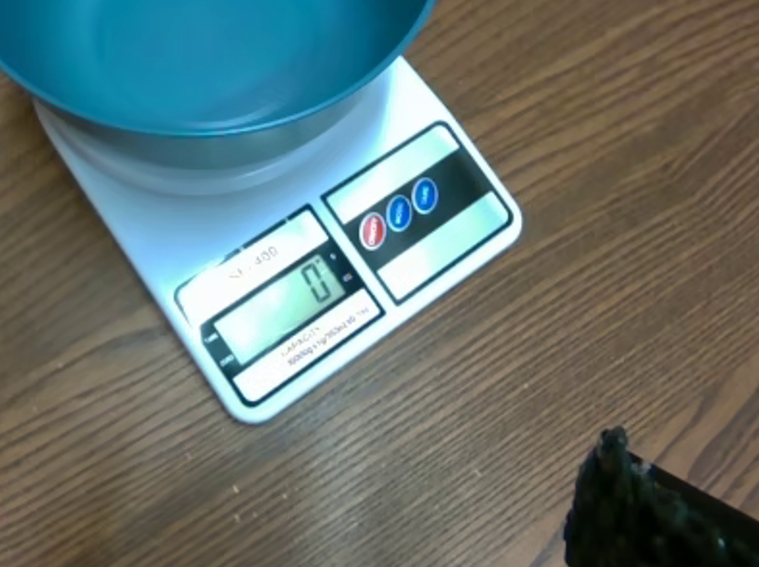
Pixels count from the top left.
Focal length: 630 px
what sideways move puts the gripper in line with the white scale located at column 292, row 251, in centimetres?
right by 0.2 cm
From this vantage point, how far off is the white scale, in centimetres?
roughly 25.7 cm
